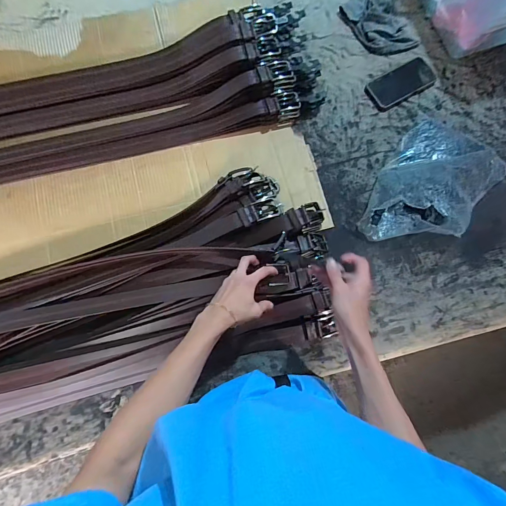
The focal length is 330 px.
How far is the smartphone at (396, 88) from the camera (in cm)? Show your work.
Edge pixels: (370, 100), (431, 68)
Physical size across the view ≈ 16.5 cm
Size in pixels = √((431 − 370)² + (100 − 68)²) = 69 px
Distance = focal length × physical size / size in pixels = 330 × 16.5 / 69 = 78.9 cm
